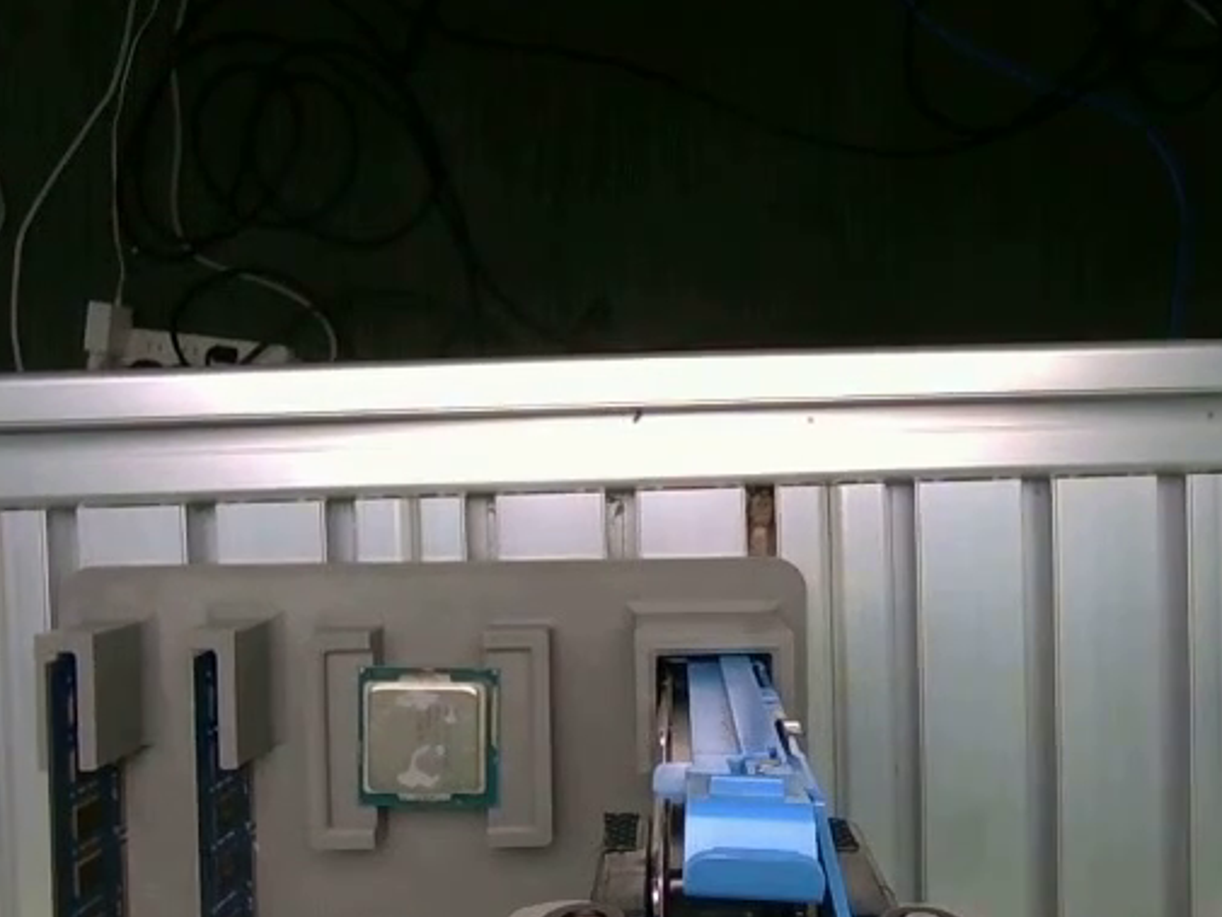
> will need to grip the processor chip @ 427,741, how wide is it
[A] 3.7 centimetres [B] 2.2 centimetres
[A]
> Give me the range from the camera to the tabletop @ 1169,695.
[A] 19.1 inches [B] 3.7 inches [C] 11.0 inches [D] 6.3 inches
[C]
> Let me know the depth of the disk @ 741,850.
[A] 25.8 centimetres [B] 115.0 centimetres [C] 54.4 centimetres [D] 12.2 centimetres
[D]
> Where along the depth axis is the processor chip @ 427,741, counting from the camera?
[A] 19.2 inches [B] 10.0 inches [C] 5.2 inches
[B]
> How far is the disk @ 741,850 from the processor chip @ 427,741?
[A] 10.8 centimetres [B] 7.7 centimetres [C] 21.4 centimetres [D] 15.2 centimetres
[D]
